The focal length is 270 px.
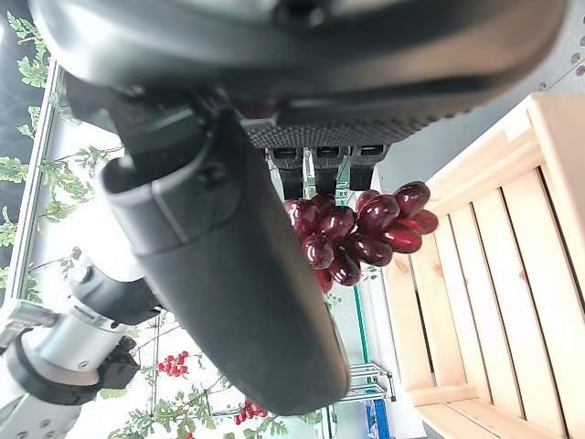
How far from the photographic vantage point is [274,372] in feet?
0.261

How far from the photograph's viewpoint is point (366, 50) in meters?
0.045

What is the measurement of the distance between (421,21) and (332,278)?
13.2 cm

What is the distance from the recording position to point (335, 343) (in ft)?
0.308

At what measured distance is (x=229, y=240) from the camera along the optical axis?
61 millimetres

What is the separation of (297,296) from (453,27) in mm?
64

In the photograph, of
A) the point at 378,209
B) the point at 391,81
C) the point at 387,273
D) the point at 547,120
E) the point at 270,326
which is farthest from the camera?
the point at 387,273

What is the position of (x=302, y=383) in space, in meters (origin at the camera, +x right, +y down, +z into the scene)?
(0.003, 0.049, 0.086)

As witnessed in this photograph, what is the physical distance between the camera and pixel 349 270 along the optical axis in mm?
154

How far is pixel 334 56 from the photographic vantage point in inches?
1.81

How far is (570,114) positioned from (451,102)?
27.5cm

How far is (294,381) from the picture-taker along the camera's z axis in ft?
0.277

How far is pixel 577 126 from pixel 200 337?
324 millimetres

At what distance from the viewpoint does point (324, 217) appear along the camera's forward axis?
0.519 ft

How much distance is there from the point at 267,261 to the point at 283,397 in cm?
4.9

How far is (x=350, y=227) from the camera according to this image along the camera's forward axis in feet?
0.512

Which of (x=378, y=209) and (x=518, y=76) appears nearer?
(x=518, y=76)

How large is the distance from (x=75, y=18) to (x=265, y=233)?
0.048 m

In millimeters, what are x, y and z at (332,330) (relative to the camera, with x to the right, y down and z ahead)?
(14, 35, 93)

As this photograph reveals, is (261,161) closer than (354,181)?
Yes

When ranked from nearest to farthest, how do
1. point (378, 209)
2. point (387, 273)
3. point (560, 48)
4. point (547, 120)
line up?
point (378, 209), point (547, 120), point (560, 48), point (387, 273)

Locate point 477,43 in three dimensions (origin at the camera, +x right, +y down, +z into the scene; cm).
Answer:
(3.1, -3.0, 4.5)

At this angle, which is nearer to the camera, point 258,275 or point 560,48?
point 258,275
